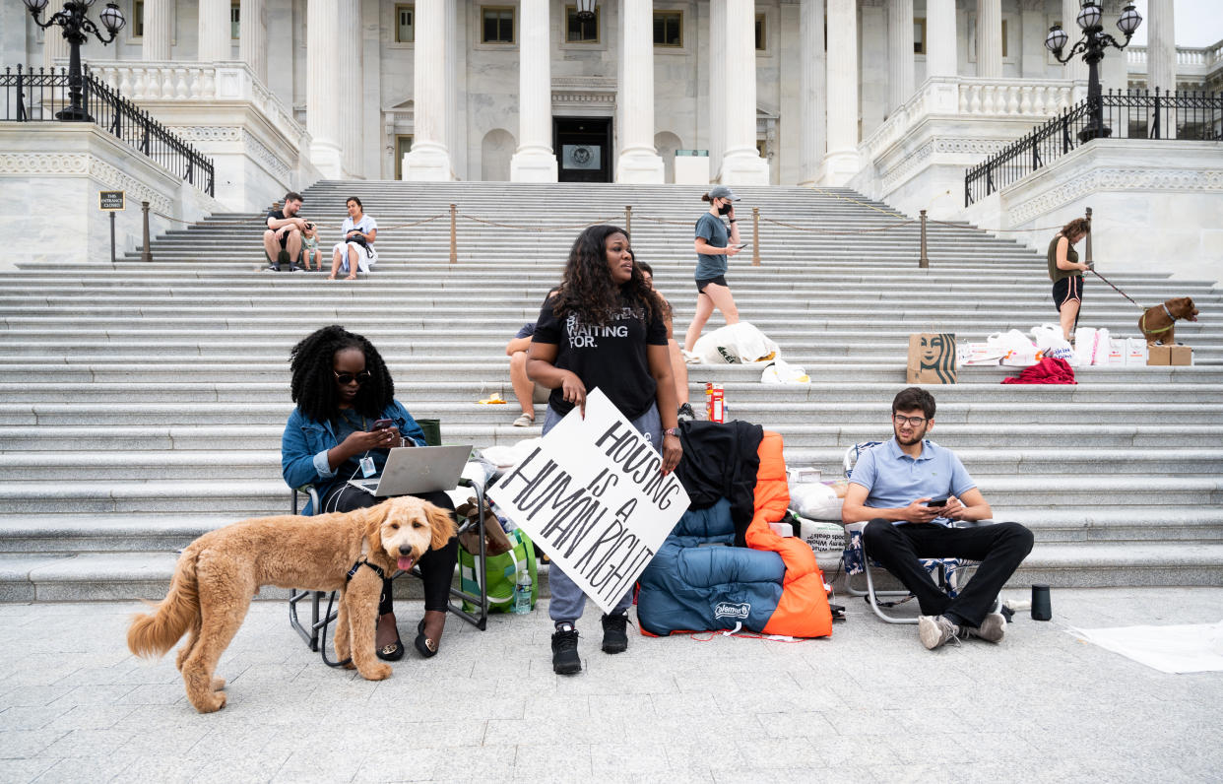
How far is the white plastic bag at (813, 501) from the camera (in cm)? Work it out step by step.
Edges: (790, 501), (843, 501)
True span ≈ 34.3 cm
Span in pixels = 843 − 790 = 53 px
Focal length ≈ 790 px
Depth = focal length × true span / span in pixels = 790 × 34.3 / 53 = 511.3 cm
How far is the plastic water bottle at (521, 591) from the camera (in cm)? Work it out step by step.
Edges: (525, 569), (522, 614)
True span ≈ 27.4 cm
Span in pixels = √((525 − 522)² + (614 − 569)²) = 45 px
Depth = focal length × true span / span in pixels = 790 × 27.4 / 45 = 481.0 cm
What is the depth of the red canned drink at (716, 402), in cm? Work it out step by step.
Edges: (715, 383), (717, 422)
True span ≈ 30.9 cm
Span in pixels = √((717 − 715)² + (422 − 383)²) = 39 px
Depth = focal length × true span / span in pixels = 790 × 30.9 / 39 = 625.9 cm
